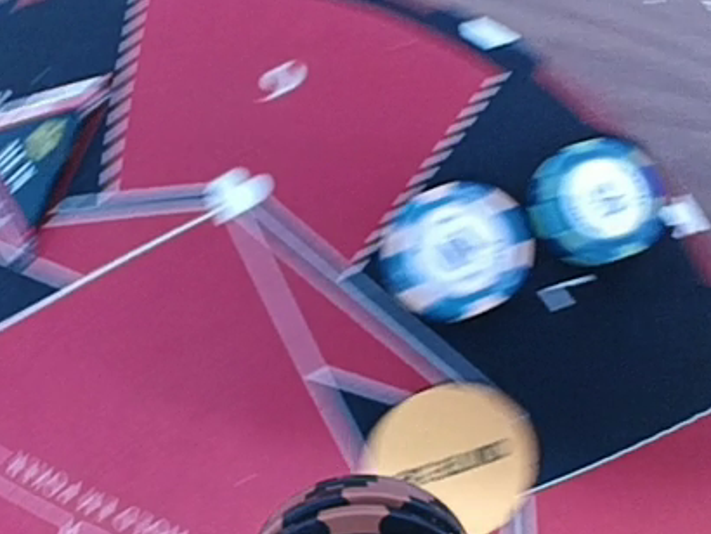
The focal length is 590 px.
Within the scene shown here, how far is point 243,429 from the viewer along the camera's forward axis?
0.568ft

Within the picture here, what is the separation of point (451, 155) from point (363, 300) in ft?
0.183

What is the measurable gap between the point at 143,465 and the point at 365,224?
0.105 meters

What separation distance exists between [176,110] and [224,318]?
0.246ft

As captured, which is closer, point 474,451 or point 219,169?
point 474,451

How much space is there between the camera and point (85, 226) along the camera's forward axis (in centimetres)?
18.6

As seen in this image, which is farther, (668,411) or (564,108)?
(564,108)

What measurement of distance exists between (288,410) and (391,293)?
0.155ft

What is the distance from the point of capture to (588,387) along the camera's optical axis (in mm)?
174

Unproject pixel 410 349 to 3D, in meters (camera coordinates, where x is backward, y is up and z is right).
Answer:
(-0.177, -0.025, 0.017)

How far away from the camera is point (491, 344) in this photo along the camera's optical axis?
177 millimetres

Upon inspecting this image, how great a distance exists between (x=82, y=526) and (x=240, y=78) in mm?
161

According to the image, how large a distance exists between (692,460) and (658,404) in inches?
0.96

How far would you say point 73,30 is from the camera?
0.663ft

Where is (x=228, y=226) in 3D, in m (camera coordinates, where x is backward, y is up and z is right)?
(-0.185, 0.013, -0.041)

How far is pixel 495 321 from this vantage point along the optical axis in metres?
0.178

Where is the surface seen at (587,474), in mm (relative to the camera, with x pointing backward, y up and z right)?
(-168, -65, 73)

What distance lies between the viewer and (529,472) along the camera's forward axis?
16.9 centimetres

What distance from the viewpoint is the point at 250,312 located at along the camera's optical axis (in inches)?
7.09

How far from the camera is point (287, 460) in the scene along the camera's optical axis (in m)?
0.171
